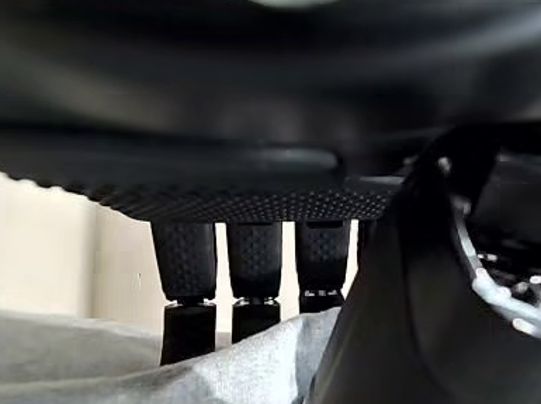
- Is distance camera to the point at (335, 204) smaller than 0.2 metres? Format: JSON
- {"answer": true}
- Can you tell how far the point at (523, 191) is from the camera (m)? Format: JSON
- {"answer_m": 0.066}
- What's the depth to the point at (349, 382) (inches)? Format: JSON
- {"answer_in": 3.1}
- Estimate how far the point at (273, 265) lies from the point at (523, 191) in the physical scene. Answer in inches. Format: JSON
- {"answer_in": 3.2}
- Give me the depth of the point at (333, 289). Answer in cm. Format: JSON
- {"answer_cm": 13.0}
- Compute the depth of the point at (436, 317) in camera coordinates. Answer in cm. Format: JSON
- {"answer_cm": 6.4}
